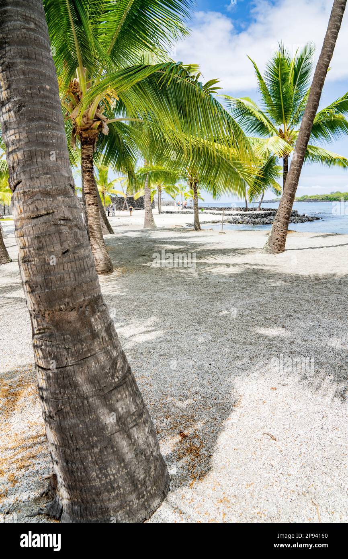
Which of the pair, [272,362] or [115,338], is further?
[272,362]

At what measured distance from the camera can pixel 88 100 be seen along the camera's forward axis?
17.3 ft

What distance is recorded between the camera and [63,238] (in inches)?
59.9

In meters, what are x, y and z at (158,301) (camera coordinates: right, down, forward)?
(-0.30, 0.44, 5.96)

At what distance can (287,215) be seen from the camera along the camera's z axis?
975cm

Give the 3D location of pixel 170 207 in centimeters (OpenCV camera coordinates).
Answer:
(-72, -1522, 6369)

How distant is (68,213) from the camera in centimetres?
156

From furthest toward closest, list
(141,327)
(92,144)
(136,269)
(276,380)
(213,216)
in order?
(213,216) → (136,269) → (92,144) → (141,327) → (276,380)

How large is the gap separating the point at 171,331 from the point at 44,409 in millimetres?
2962

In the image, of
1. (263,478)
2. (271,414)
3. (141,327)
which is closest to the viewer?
(263,478)

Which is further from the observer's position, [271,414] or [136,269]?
[136,269]

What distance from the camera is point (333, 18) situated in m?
7.96

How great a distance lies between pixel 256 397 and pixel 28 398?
227 centimetres

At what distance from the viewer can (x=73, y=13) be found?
189 inches

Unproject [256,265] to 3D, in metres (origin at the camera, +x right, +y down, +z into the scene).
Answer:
(2.41, -0.41, 8.87)

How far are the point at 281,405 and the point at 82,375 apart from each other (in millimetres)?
2008

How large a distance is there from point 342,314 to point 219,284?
2.73 meters

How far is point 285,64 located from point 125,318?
13.8 m

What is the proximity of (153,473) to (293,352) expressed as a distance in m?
2.50

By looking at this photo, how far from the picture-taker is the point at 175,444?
2371 millimetres

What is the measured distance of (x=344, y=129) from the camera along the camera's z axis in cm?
1399

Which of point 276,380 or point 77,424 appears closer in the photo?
point 77,424

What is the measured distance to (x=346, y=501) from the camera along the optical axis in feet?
6.12
